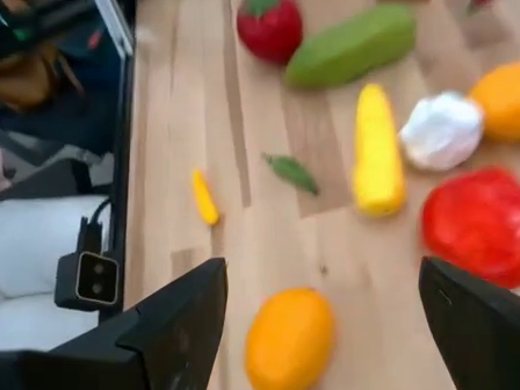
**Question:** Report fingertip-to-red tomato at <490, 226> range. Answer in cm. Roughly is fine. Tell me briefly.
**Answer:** Around 15 cm to the red tomato at <490, 226>.

